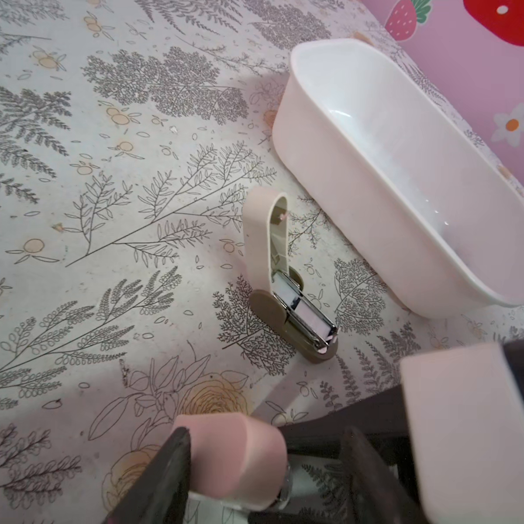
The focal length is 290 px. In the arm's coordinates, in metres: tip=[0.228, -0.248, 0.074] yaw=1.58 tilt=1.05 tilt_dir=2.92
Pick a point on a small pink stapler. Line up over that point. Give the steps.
Small pink stapler: at (231, 453)
Where the gripper would land: (217, 451)
Error right in the picture ≈ -0.011 m (as if seen from straight overhead; perspective puts the point's pixel right of the landing spot)
Error up in the picture ≈ -0.003 m
Picture right, in the arm's axes = (cos(yaw), sin(yaw)) = (cos(1.58), sin(1.58)) = (-0.009, 1.000)
Picture up, in the arm's axes = (-sin(yaw), cos(yaw)) = (-1.000, -0.009)
Move = error right · picture right + error up · picture up = -0.011 · (-0.009, 1.000) + (-0.003) · (-1.000, -0.009) = (0.003, -0.011) m
Target = tip + move = (0.228, -0.248) + (0.003, -0.011) = (0.231, -0.259) m
Length of the move = √(0.003² + (-0.011)²) = 0.011 m
Already lined up (within 0.02 m)? 0.011 < 0.02, so yes
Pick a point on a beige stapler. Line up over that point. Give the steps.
Beige stapler: at (288, 281)
Where the gripper would land: (217, 451)
Error right in the picture ≈ 0.032 m
Error up in the picture ≈ 0.086 m
Picture right, in the arm's axes = (cos(yaw), sin(yaw)) = (cos(1.58), sin(1.58)) = (-0.009, 1.000)
Picture up, in the arm's axes = (-sin(yaw), cos(yaw)) = (-1.000, -0.009)
Move = error right · picture right + error up · picture up = 0.032 · (-0.009, 1.000) + 0.086 · (-1.000, -0.009) = (-0.086, 0.031) m
Target = tip + move = (0.228, -0.248) + (-0.086, 0.031) = (0.142, -0.217) m
Length of the move = √((-0.086)² + 0.031²) = 0.091 m
Already lined up (within 0.02 m)? 0.091 ≥ 0.02, so no
